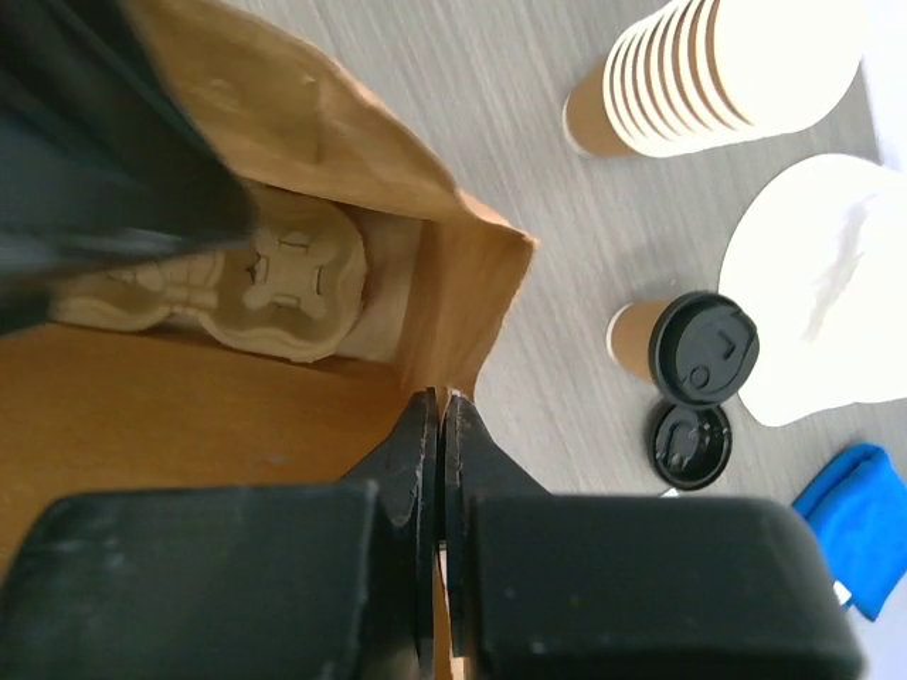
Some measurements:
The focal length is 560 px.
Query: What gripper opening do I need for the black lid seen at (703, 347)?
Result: Approx. 79 mm
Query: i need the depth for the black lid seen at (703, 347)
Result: Approx. 396 mm
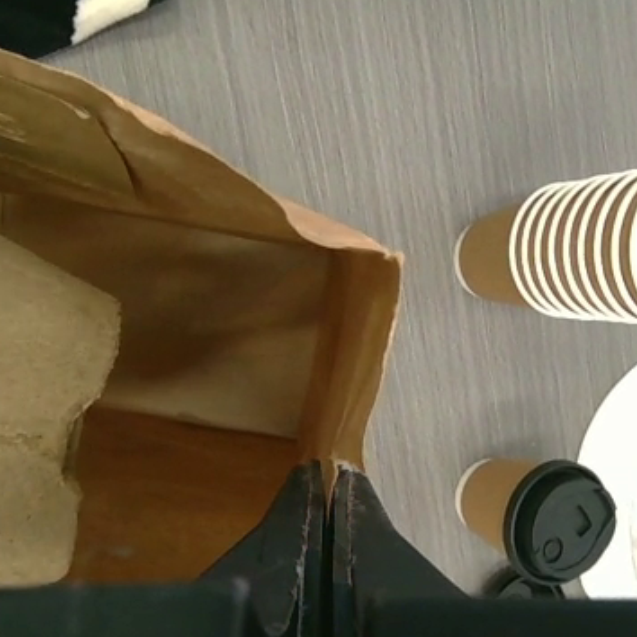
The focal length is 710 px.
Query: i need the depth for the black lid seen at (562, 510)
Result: Approx. 479 mm
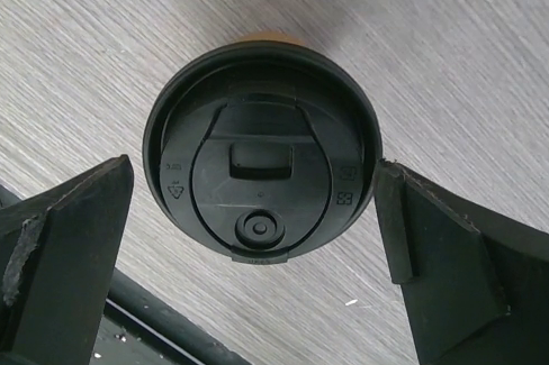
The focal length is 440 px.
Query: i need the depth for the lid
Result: Approx. 145 mm
